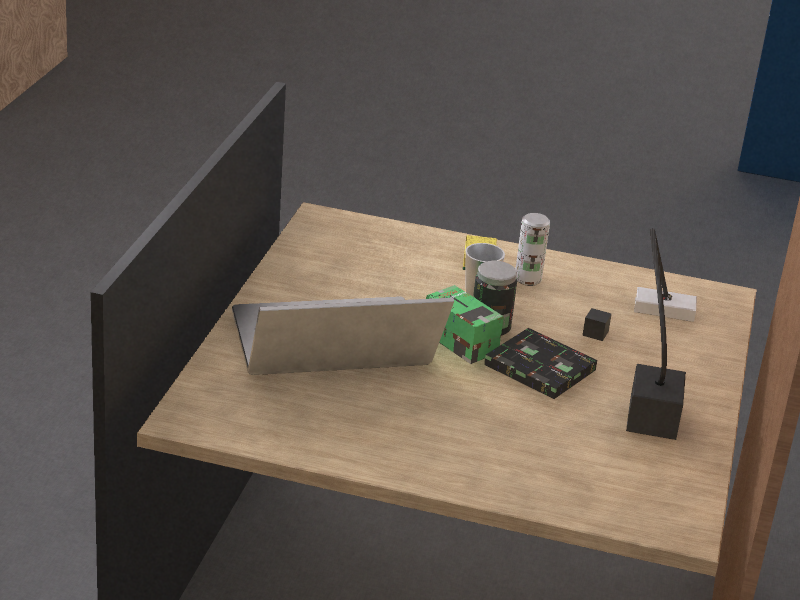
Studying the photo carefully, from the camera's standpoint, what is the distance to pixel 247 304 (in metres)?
2.903

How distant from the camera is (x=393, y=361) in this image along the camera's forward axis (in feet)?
9.084

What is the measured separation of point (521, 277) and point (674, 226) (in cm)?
177.4

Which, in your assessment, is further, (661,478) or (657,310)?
(657,310)

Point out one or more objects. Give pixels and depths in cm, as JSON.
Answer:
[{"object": "jar", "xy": [497, 289], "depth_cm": 283.8}, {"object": "box", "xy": [469, 325], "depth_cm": 278.1}]

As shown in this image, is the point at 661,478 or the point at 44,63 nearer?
the point at 661,478

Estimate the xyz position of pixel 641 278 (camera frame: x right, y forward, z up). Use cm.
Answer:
(47.1, 312.6, 4.2)

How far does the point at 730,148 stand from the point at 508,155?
76.1cm

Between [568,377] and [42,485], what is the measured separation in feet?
4.222

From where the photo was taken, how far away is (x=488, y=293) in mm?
2845

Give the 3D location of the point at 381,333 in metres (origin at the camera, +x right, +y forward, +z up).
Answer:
(-0.031, 2.680, -0.056)

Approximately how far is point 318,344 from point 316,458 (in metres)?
0.225

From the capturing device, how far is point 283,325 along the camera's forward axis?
2606 mm

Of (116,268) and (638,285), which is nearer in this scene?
(116,268)

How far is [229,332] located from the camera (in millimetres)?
2839

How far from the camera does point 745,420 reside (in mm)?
3870

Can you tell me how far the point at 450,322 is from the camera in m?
2.821

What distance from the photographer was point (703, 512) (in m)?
2.495
